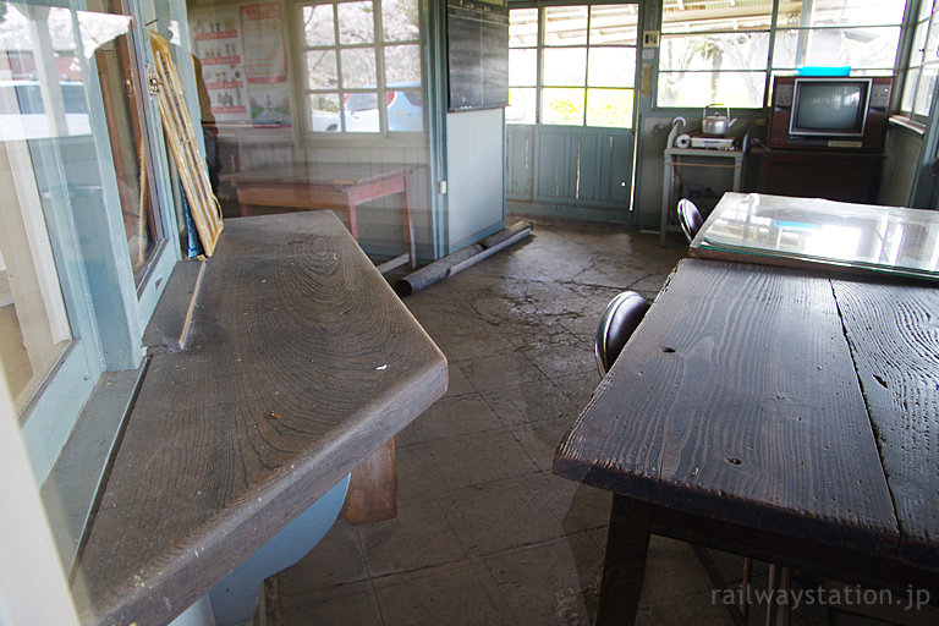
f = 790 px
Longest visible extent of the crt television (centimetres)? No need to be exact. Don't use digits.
Sixty-five centimetres

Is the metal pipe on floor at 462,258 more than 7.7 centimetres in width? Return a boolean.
True

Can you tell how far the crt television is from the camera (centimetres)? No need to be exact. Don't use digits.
Four hundred thirty-five centimetres

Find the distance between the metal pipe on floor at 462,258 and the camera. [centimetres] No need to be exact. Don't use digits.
Four hundred thirty-four centimetres

